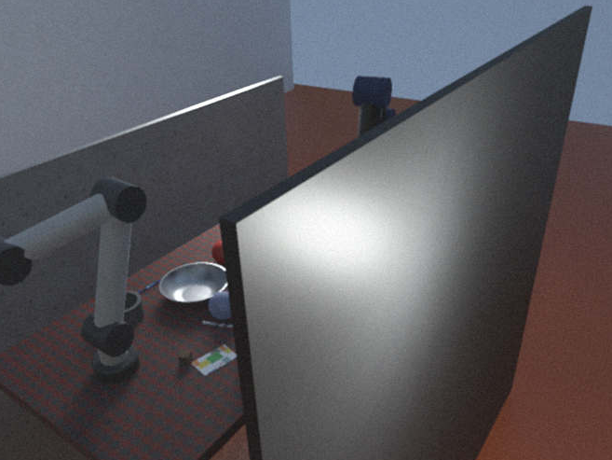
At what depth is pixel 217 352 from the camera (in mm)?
1184

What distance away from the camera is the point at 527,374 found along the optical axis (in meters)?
2.16

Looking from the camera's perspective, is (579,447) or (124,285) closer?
(124,285)

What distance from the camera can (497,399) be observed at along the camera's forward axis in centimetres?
187.4

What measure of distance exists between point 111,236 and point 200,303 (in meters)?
0.35

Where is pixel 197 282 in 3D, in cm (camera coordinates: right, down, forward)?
(-28.9, 13.9, 142.1)

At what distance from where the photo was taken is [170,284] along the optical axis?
1.39 meters

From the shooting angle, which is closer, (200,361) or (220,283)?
(200,361)

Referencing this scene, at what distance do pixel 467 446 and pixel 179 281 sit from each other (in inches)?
38.64

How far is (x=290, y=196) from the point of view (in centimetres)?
49.4

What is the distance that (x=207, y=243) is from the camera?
63.54 inches

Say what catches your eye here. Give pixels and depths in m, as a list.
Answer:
- card (214, 359): 1.164 m
- bowl (193, 283): 1.419 m
- ball (220, 305): 1.248 m

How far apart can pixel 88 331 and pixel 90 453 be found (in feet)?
0.78

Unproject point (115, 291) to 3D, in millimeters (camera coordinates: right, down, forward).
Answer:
(-377, 122, 1055)

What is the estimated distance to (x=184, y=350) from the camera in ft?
3.81

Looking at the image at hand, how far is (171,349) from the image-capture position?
3.932 feet

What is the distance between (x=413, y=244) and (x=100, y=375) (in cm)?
71.3

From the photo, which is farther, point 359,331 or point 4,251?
point 4,251
